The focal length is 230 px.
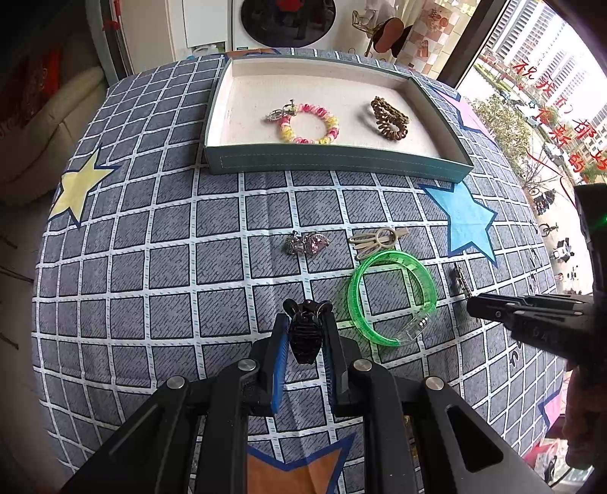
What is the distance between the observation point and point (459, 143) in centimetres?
22.7

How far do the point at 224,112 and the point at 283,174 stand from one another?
124mm

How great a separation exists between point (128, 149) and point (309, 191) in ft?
0.740

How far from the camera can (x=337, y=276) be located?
7.12 inches

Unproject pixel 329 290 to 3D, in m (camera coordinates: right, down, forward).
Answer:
(0.018, 0.023, 0.176)

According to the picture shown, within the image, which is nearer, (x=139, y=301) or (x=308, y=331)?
(x=308, y=331)

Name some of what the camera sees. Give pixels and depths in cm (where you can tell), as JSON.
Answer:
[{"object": "pink-yellow bead bracelet", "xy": [307, 124]}, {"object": "yellow star", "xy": [78, 186]}, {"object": "teal tray", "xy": [334, 162], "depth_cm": 20.2}, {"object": "beige hair clip", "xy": [374, 239], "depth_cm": 19.1}, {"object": "green bangle", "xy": [393, 296]}, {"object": "pink gem ring", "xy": [309, 243]}]

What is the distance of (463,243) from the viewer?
0.697 feet

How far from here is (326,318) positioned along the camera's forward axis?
4.44 inches

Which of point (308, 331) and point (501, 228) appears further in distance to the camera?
point (501, 228)

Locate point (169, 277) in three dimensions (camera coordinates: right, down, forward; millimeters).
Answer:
(-107, 14, 161)

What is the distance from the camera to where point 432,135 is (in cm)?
26.4

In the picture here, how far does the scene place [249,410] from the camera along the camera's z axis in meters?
0.064

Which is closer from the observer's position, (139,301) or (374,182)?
(139,301)

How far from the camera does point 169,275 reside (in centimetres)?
16.2

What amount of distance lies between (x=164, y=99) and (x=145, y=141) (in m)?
0.095

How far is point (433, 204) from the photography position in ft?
0.729

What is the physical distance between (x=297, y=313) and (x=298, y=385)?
0.068 metres
